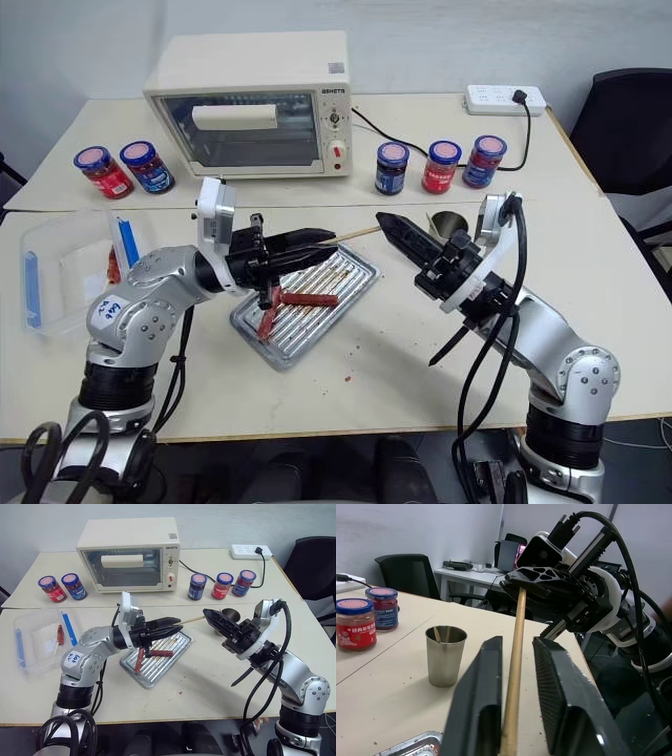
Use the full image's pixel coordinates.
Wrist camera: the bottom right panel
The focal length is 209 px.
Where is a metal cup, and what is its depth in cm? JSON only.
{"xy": [444, 655], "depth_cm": 31.2}
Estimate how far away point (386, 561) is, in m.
0.87
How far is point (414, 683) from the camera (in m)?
0.33
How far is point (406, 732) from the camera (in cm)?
24.2
